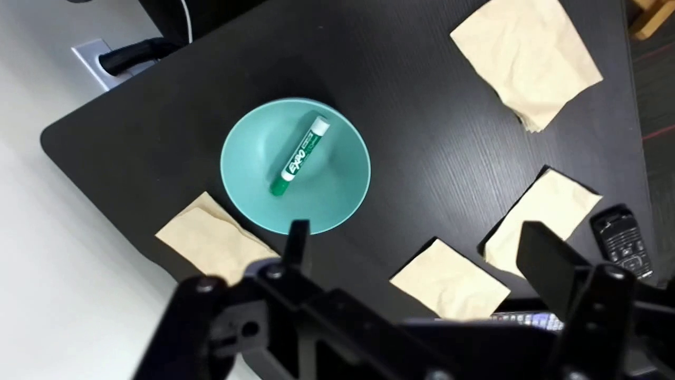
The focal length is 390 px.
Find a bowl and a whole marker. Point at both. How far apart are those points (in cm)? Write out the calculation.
Bowl: pixel (332, 195), depth ≈ 50.6 cm
Whole marker: pixel (301, 155), depth ≈ 48.6 cm
Offset across the image ≈ 6.3 cm
Depth offset = 50.6 - 48.6 = 2.0 cm
Total distance = sqrt(offset across the image^2 + depth offset^2) = sqrt(6.3^2 + 2.0^2) = 6.6 cm
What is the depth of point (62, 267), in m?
0.550
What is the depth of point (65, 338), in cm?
51.1
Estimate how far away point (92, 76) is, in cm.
83.9
